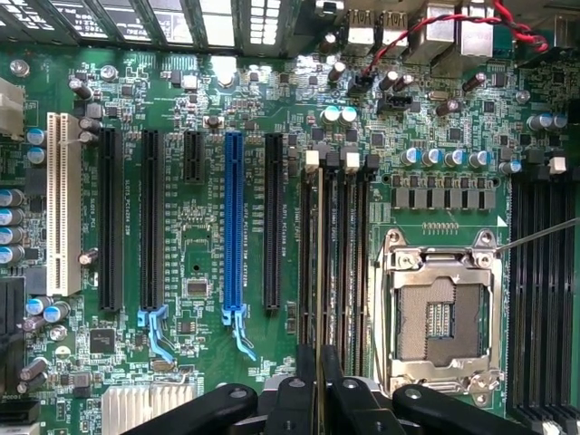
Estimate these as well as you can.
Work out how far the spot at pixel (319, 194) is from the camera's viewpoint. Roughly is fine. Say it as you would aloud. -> Eighteen centimetres.
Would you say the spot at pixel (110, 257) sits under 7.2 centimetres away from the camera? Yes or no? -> No.
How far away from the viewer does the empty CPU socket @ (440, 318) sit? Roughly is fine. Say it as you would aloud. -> Twenty centimetres.
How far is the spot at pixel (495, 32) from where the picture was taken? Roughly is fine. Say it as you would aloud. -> Nineteen centimetres.
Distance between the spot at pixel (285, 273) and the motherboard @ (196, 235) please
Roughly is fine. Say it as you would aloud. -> Five centimetres.
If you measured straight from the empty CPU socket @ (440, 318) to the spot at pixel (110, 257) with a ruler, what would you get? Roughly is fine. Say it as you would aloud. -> Eighteen centimetres.
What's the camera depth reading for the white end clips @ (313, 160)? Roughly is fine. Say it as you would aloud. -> Eighteen centimetres.
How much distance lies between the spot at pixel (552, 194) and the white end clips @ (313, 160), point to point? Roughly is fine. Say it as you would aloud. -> Fifteen centimetres.
